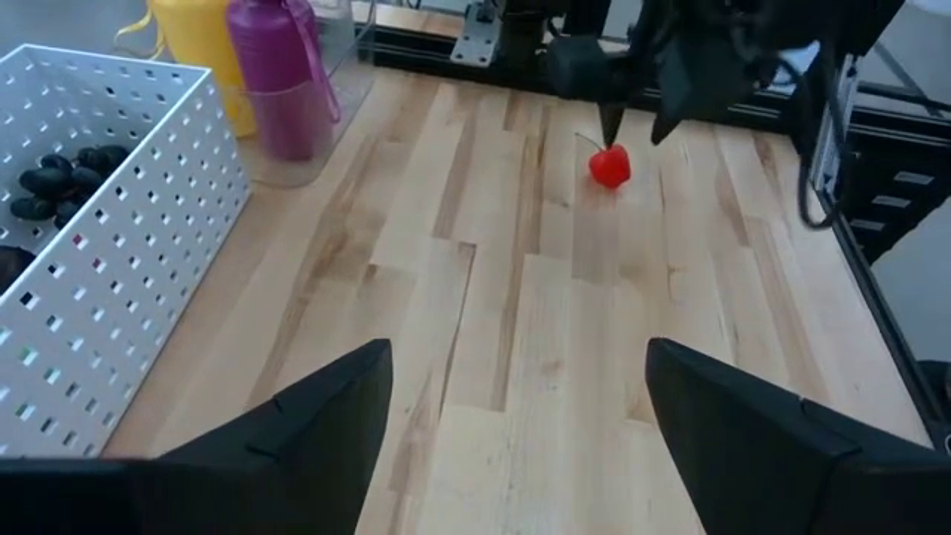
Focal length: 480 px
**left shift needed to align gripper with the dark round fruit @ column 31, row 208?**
Yes.

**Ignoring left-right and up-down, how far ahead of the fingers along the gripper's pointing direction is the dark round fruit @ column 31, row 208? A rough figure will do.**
Looks like 0.25 m.

